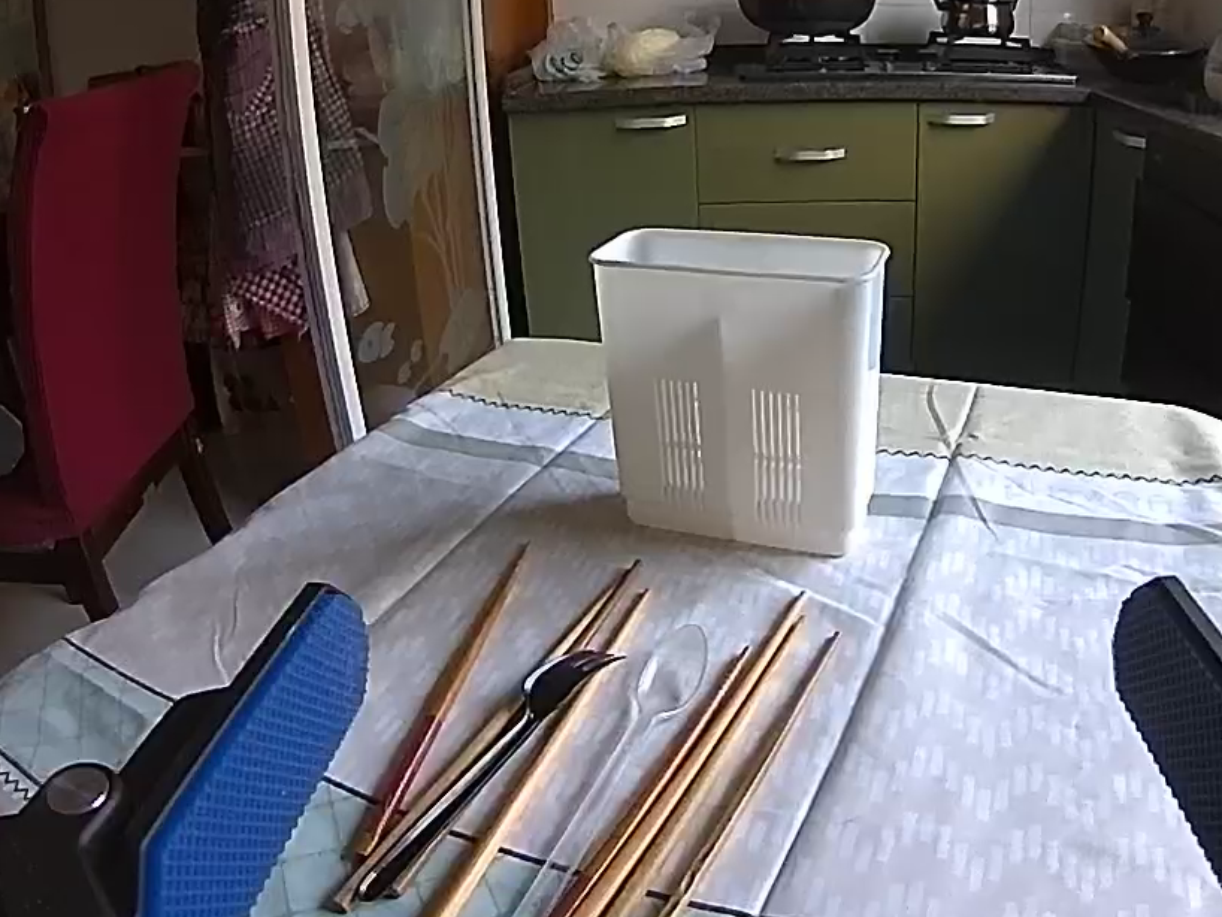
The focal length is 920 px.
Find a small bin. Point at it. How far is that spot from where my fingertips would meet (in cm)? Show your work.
Where the fingertips would meet: pixel (735, 597), depth ≈ 12.9 cm
Small bin: pixel (740, 345), depth ≈ 44.0 cm
Ahead = object depth - fingertip depth = 44.0 - 12.9 = 31.1 cm
Right of the fingertips ≈ 0.5 cm
Down from the fingertips ≈ -3.5 cm
Total distance = √(ahead² + right² + down²) = √(31.1² + 0.5² + (-3.5)²) = 31.3 cm
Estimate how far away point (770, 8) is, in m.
1.950
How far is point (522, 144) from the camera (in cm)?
187.8
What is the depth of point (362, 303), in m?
1.217
